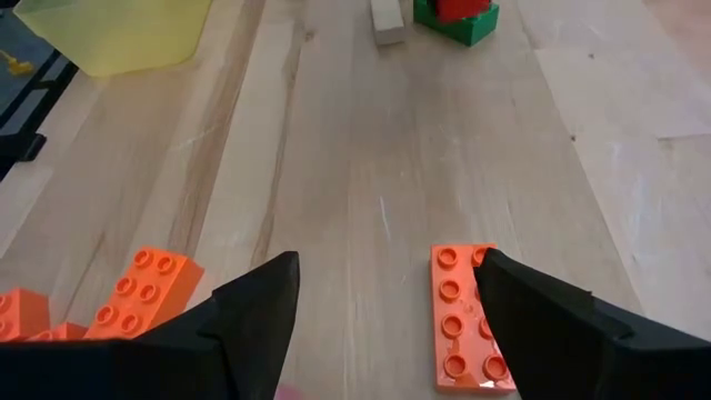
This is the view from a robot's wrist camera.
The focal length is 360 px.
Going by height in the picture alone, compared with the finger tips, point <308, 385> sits lower.
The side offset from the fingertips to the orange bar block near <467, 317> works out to 38 millimetres to the right.
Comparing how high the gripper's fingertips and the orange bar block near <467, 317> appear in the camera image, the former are higher.
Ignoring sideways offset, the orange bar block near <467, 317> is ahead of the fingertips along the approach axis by 33 millimetres.
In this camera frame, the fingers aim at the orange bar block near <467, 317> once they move down.
